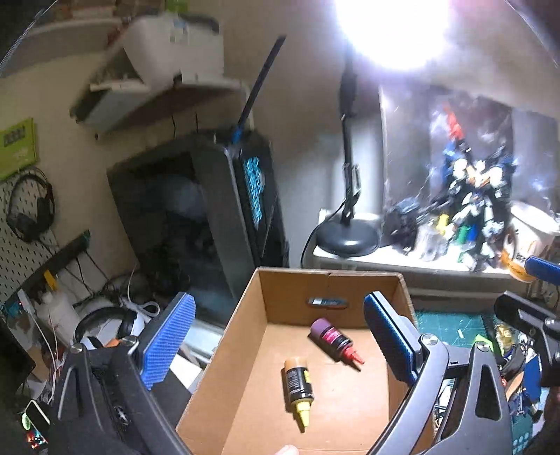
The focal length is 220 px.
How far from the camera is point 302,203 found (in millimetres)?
604

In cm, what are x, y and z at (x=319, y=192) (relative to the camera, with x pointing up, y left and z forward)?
(11.5, -10.8, 57.7)

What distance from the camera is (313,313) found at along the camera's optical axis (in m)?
0.424

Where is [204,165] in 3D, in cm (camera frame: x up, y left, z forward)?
(12.1, 13.1, 35.0)

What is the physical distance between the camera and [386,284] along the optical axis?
352mm

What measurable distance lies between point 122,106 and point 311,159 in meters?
0.486

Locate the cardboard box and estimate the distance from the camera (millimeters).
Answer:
(244,350), 328 millimeters

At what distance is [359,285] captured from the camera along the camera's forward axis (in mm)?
368

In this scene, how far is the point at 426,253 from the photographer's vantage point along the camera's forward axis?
0.366m

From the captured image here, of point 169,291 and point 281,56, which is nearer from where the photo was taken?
point 281,56

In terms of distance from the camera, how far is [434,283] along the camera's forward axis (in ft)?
1.477

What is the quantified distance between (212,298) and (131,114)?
600mm

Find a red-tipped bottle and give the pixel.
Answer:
[335, 341]

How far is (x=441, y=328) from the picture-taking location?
1.191 feet

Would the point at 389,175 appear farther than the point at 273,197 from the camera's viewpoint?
No

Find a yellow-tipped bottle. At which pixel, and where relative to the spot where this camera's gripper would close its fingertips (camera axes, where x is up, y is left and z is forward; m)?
(298, 392), offset (-0.215, -0.031, 0.147)

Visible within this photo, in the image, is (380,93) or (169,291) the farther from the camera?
(169,291)

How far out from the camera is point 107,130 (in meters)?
0.419

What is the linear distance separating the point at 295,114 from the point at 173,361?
2.146 feet

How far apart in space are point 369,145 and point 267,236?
326mm
